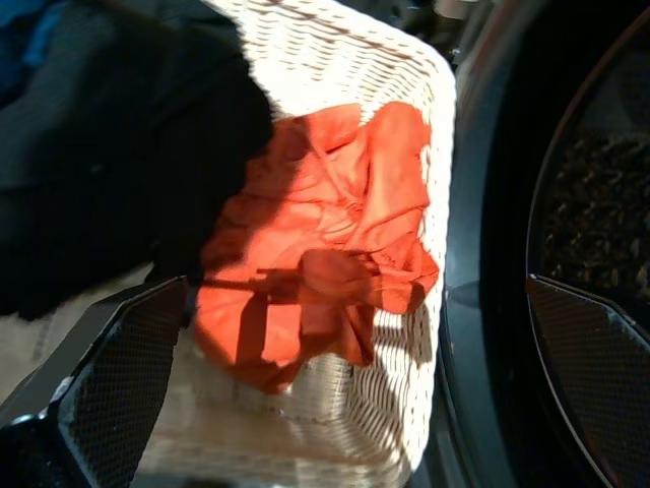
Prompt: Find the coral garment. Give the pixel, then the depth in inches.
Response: (326, 255), 10 inches

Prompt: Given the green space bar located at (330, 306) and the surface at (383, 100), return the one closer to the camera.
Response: not in frame

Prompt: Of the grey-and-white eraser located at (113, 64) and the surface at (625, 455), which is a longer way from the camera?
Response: grey-and-white eraser not visible

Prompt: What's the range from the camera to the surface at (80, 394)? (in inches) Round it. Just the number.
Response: 3

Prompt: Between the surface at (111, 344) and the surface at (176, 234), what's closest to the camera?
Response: surface at (111, 344)

